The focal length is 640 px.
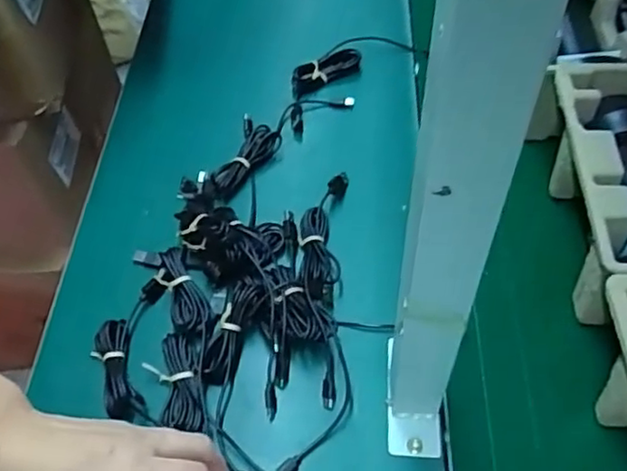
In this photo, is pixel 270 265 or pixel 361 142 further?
pixel 361 142

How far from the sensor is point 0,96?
0.75m

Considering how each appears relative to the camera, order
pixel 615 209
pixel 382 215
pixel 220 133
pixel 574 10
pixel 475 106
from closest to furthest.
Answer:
pixel 475 106 < pixel 615 209 < pixel 382 215 < pixel 574 10 < pixel 220 133

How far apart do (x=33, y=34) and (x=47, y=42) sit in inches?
1.20

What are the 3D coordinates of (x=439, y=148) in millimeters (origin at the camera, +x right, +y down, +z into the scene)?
(61, -42, 311)

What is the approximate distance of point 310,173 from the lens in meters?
0.68

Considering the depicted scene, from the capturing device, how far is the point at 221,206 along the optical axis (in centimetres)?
62.7

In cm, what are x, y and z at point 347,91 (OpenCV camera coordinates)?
(4.0, -16.8, 75.1)

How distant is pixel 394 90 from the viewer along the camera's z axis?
2.425 feet

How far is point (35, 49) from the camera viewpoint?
73.4 centimetres

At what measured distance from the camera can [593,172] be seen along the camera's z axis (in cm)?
52.4

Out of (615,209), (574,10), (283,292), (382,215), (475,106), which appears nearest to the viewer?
(475,106)

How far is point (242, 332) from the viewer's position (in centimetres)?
55.6

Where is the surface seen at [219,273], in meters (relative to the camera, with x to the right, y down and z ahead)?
(-0.085, 0.034, 0.580)

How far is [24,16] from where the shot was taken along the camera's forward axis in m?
0.71

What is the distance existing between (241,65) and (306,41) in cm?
12.3

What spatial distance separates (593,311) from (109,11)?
5.539ft

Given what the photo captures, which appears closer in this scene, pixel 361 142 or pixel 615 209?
pixel 615 209

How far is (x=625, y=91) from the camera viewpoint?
596mm

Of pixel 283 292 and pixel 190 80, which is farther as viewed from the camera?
pixel 190 80

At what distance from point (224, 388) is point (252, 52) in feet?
2.27

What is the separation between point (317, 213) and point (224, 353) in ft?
0.55

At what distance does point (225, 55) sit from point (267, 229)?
0.57 m
